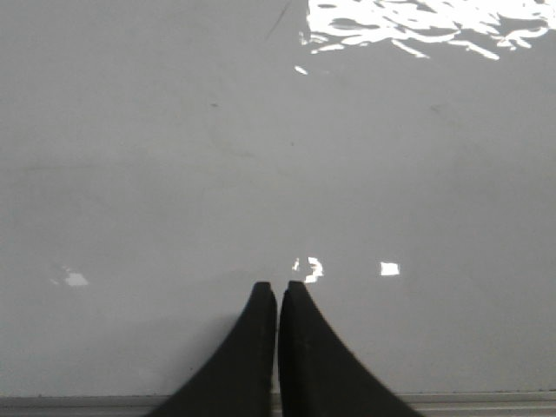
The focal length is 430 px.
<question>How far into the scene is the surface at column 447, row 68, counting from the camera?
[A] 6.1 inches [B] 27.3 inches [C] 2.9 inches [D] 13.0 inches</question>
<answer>[A] 6.1 inches</answer>
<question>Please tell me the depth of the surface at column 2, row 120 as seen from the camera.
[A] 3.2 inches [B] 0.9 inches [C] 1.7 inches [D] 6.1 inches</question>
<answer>[D] 6.1 inches</answer>
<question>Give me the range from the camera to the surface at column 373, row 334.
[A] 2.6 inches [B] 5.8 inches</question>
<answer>[B] 5.8 inches</answer>
